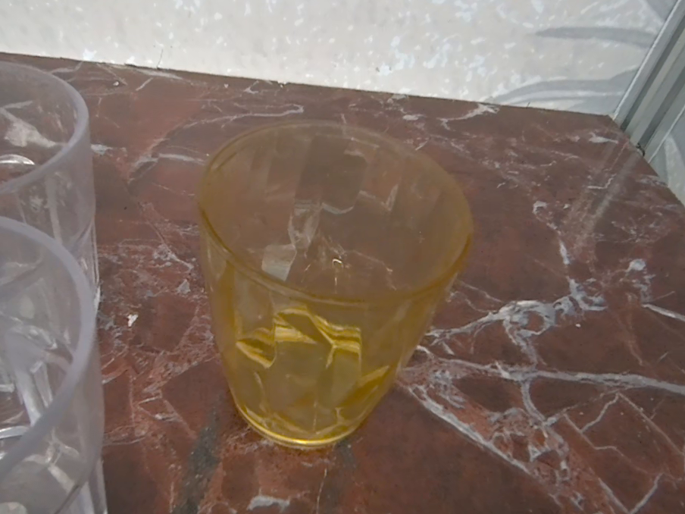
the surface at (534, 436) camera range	22.1 cm.
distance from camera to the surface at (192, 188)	29.7 cm.
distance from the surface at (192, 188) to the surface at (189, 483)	16.9 cm.
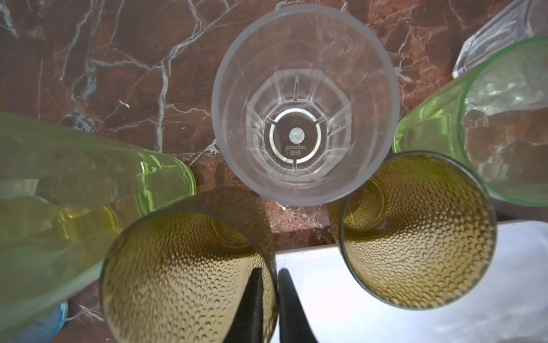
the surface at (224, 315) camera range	10.5 cm.
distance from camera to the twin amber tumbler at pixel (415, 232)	12.9 cm.
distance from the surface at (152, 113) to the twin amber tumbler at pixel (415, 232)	23.7 cm.
